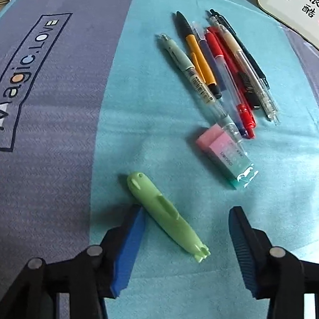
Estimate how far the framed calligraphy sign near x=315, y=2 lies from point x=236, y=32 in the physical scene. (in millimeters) I get 230 mm.
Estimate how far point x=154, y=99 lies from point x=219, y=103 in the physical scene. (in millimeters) I get 54 mm.
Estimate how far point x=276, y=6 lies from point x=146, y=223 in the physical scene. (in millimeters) I get 411 mm.
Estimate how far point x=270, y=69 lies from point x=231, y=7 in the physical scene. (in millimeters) I get 138 mm.
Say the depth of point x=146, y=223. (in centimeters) Depth: 12.5 cm.
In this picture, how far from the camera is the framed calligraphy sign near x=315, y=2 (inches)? Roughly 9.0 in from the viewpoint.
